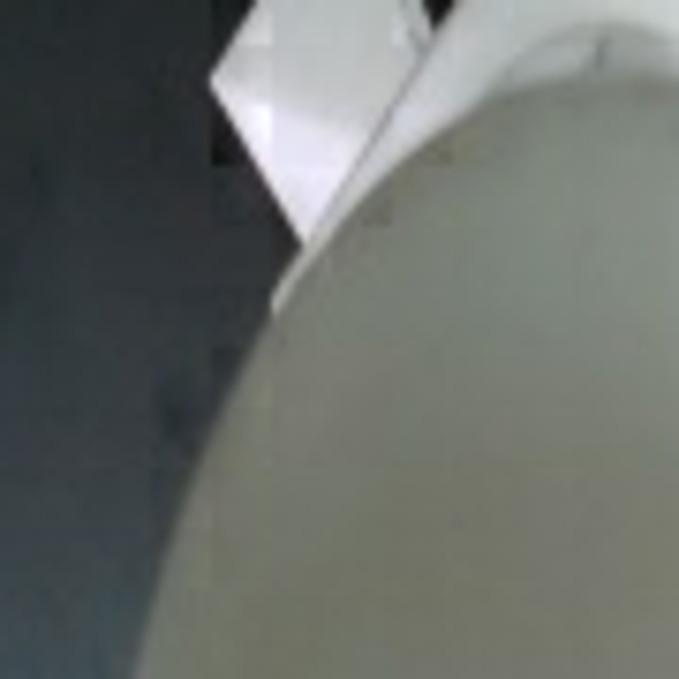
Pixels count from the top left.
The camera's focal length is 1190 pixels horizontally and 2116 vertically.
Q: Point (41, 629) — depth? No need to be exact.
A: 0.23 meters.
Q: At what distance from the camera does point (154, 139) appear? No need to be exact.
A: 0.21 meters.
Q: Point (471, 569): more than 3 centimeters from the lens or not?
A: Yes.
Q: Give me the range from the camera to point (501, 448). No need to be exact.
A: 0.07 meters.
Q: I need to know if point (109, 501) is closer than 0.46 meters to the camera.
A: Yes.
